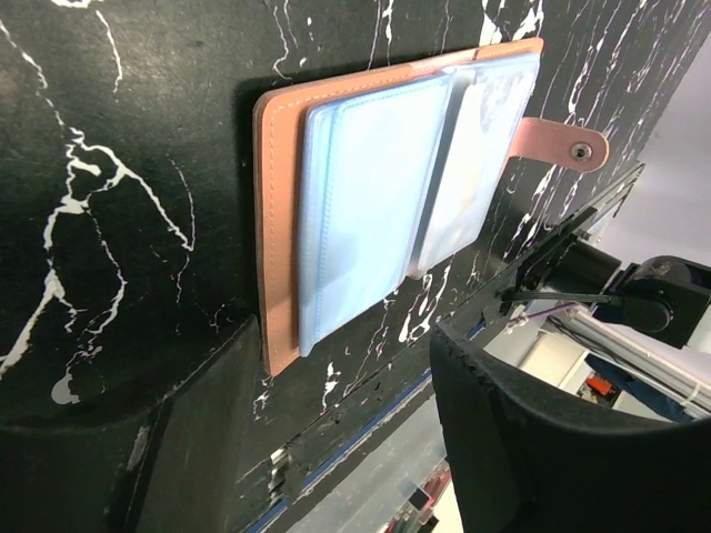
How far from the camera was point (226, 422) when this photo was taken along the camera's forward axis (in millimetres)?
108

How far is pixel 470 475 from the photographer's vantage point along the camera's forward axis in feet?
0.312

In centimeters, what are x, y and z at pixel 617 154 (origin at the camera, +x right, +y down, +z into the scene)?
(30.0, -12.7, 47.9)

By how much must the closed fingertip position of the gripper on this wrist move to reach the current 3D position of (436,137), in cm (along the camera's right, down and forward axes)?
(3.4, -6.6, 0.7)

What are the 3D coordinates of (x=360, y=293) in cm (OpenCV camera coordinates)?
(0.5, 1.0, 17.4)

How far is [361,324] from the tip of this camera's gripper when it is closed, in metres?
0.069

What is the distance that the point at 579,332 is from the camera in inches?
30.78

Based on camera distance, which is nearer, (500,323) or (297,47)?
(297,47)

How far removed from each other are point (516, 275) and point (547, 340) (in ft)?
1.727

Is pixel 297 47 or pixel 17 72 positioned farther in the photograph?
pixel 297 47

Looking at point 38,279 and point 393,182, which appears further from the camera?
point 393,182

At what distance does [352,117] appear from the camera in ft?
0.389

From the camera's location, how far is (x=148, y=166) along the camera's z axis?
9.4 centimetres

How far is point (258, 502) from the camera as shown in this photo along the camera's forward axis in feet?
0.808

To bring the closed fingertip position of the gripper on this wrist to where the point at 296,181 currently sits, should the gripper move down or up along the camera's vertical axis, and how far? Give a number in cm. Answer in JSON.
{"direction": "up", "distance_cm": 4.3}

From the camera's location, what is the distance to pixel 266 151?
0.108m

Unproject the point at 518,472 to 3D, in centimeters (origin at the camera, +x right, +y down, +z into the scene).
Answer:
(2.7, 3.2, 6.8)

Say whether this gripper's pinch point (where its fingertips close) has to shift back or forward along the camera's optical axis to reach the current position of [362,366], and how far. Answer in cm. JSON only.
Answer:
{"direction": "forward", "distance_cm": 10.1}

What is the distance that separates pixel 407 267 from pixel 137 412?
144 mm

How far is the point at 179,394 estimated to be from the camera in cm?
8.1

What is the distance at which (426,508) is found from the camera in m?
0.777

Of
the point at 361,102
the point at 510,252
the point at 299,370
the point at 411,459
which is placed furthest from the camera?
the point at 411,459

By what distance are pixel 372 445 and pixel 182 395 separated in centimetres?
30.4

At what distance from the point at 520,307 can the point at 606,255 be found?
0.353ft

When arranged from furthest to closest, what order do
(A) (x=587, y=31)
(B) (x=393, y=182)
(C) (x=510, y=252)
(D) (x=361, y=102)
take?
(C) (x=510, y=252) > (A) (x=587, y=31) > (B) (x=393, y=182) > (D) (x=361, y=102)

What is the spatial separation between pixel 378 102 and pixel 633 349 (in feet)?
2.548

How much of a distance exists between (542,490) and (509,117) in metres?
0.168
